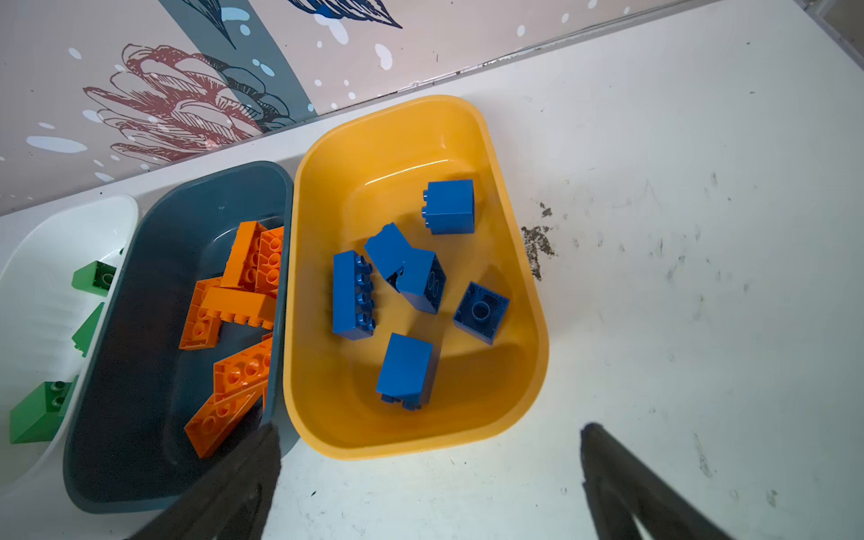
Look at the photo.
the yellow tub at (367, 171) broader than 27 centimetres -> no
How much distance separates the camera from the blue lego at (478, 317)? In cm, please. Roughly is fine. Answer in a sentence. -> In camera coordinates, the blue lego at (478, 317) has a depth of 22 centimetres.
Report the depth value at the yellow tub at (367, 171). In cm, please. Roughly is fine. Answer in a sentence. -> The yellow tub at (367, 171) lies at roughly 30 centimetres from the camera.
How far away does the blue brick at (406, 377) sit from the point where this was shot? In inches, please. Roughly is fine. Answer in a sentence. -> The distance between the lens and the blue brick at (406, 377) is 8 inches.
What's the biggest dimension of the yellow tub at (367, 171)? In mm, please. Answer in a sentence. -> From one end to the other, the yellow tub at (367, 171) is roughly 247 millimetres.
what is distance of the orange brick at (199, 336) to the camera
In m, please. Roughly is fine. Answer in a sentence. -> Seen from the camera, the orange brick at (199, 336) lies at a depth of 0.28 metres.
